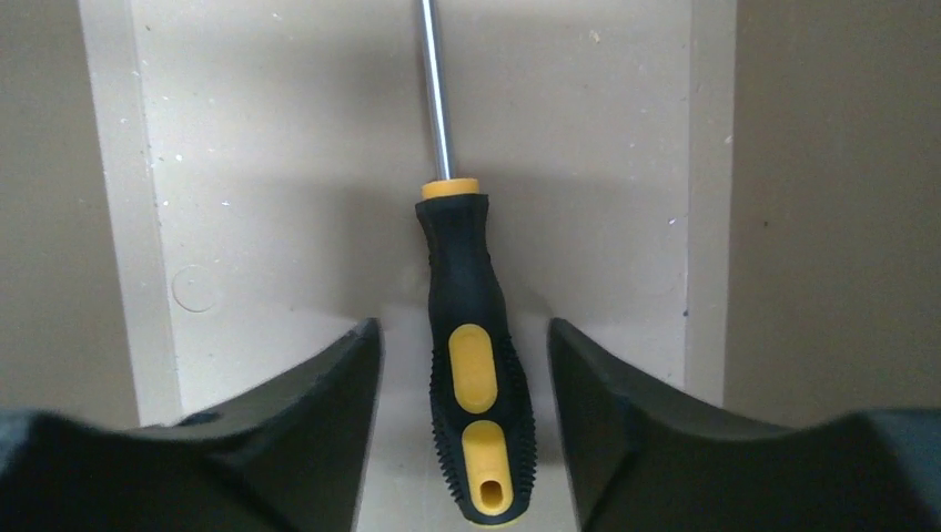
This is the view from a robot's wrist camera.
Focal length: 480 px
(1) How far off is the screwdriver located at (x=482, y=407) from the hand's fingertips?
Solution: Roughly 2.9 cm.
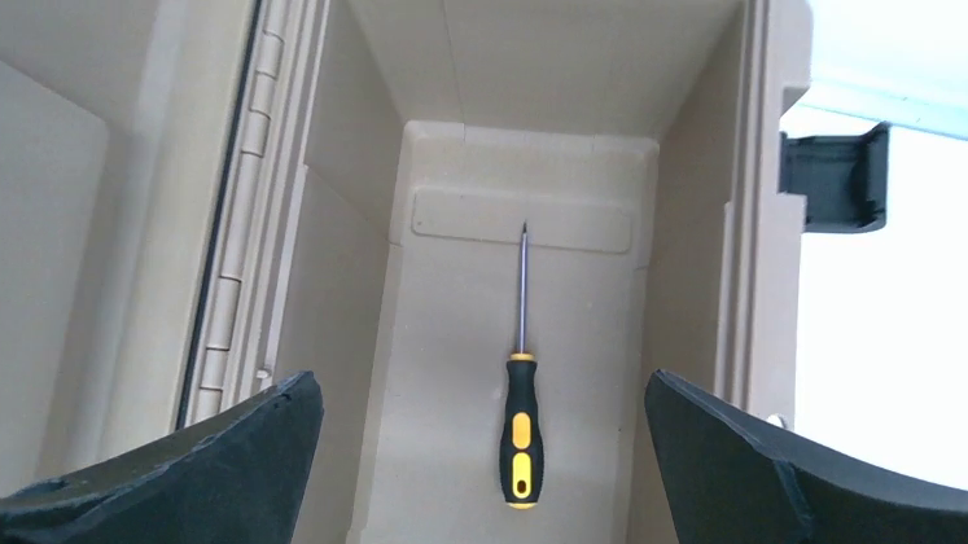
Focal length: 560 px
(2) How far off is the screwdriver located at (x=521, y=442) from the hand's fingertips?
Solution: Roughly 22.8 cm.
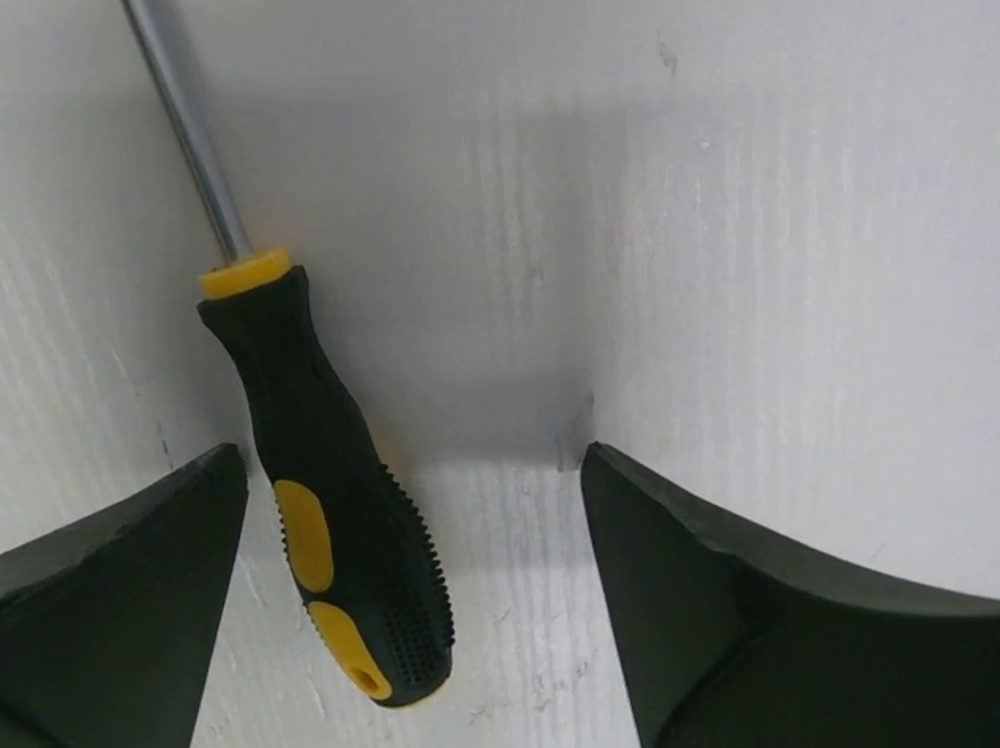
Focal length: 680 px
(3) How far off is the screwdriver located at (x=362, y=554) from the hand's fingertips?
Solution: Roughly 2.7 cm.
